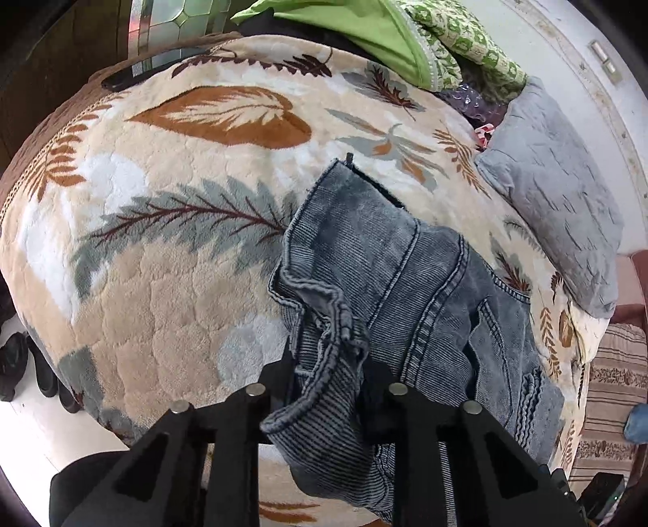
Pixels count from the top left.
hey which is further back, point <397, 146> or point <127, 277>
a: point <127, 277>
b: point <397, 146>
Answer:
b: point <397, 146>
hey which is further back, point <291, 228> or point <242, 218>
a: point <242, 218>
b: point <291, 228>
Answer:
a: point <242, 218>
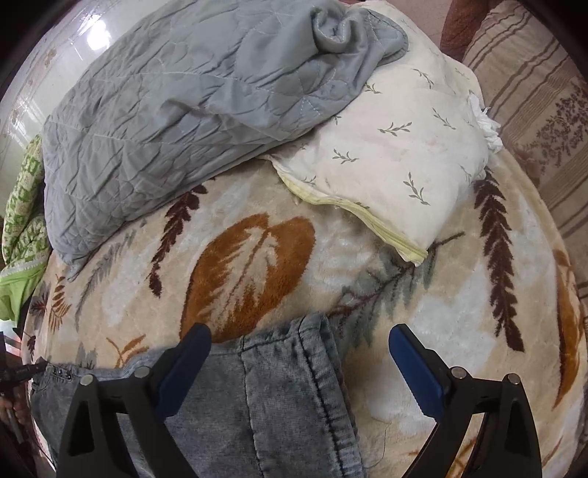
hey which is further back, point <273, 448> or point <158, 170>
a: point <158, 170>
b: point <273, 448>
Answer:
a: point <158, 170>
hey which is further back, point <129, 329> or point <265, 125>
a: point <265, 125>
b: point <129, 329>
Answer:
b: point <129, 329>
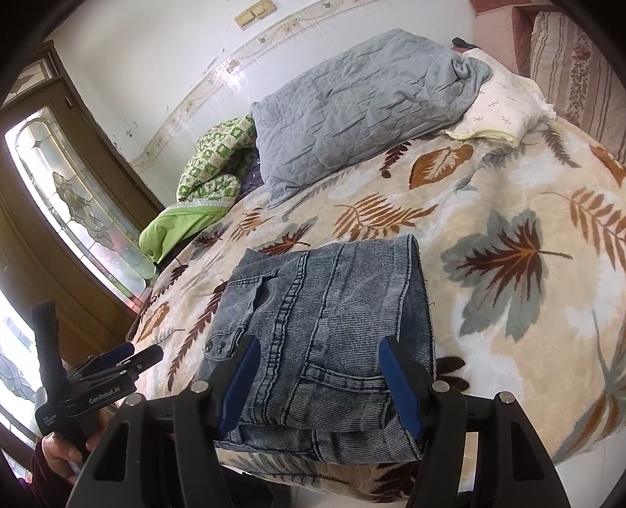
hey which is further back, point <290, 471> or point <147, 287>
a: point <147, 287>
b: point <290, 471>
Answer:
a: point <147, 287>
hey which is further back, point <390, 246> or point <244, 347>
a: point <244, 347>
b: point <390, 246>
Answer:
b: point <390, 246>
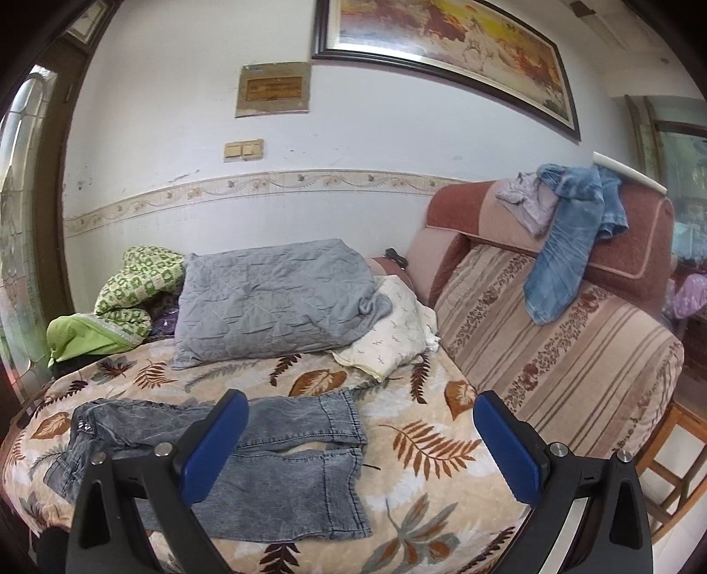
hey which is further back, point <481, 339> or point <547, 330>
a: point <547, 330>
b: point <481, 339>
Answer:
b: point <481, 339>
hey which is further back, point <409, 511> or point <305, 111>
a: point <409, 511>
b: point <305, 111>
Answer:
b: point <305, 111>
